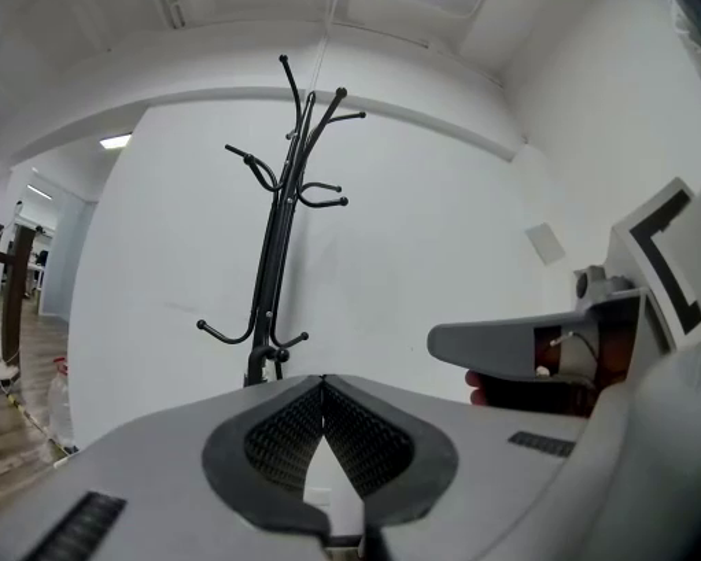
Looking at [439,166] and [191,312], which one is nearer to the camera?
[191,312]

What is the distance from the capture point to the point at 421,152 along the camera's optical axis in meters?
0.947

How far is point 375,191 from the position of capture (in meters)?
0.847

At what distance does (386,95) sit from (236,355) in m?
1.456

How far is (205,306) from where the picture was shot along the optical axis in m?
0.633

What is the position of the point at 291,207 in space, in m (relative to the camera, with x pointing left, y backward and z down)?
(0.130, -0.432, -0.164)

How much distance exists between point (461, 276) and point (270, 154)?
99.7 centimetres

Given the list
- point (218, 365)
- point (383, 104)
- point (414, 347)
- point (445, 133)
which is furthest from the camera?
point (445, 133)

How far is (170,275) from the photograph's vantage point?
0.616 m

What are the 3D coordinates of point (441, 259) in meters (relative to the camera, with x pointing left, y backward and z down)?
(-0.387, -0.861, -0.085)

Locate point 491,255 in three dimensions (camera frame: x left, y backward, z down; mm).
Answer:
(-695, -932, -113)

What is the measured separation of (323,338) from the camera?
2.330ft

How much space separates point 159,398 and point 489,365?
979 millimetres

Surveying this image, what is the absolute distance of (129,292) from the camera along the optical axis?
0.561 meters

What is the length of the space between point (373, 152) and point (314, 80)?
56.1 cm

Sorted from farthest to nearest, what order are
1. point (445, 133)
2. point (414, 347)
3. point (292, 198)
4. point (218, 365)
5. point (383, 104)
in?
point (445, 133) → point (383, 104) → point (414, 347) → point (218, 365) → point (292, 198)

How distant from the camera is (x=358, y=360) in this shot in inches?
28.44

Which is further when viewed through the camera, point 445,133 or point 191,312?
point 445,133

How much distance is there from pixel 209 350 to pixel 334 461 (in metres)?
0.623

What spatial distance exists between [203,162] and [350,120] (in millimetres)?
756

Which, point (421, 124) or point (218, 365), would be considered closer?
point (218, 365)

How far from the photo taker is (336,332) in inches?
28.48

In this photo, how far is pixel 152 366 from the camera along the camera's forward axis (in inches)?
21.46
